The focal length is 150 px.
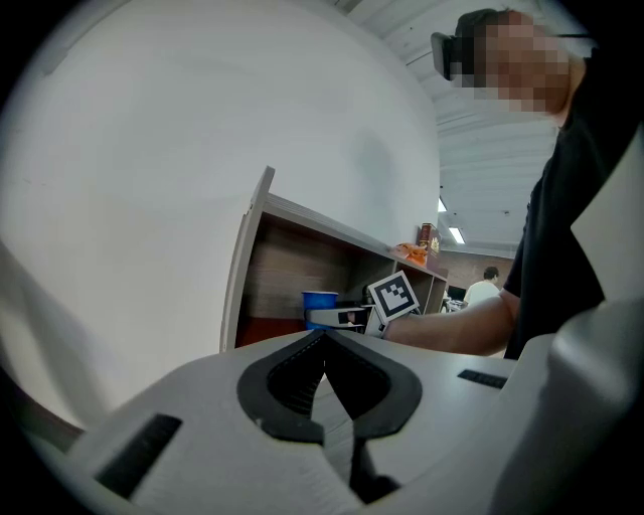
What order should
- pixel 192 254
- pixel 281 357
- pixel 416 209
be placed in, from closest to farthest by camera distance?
pixel 281 357 → pixel 192 254 → pixel 416 209

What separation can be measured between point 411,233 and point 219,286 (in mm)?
711

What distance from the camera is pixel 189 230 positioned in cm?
22.5

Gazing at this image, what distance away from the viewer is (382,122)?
46.7 cm

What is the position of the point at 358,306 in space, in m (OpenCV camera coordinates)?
(0.064, 0.087, 0.249)

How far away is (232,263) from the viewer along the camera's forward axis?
0.259 meters

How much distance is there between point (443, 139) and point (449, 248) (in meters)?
4.454

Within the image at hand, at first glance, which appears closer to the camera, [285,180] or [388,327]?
[388,327]

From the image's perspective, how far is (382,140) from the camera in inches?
18.56

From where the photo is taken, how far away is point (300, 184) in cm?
32.9

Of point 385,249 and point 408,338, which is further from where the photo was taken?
point 385,249

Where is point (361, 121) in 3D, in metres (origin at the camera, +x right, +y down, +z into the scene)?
(0.138, -0.459, 0.410)

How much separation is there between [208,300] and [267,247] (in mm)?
159

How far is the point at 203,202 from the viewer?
0.233 metres

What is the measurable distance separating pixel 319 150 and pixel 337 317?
38.8 cm

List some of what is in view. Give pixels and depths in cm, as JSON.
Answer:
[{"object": "side panel", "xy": [242, 271], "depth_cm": 16.7}]

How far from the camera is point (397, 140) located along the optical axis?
0.525m

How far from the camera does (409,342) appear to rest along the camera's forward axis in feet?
0.646
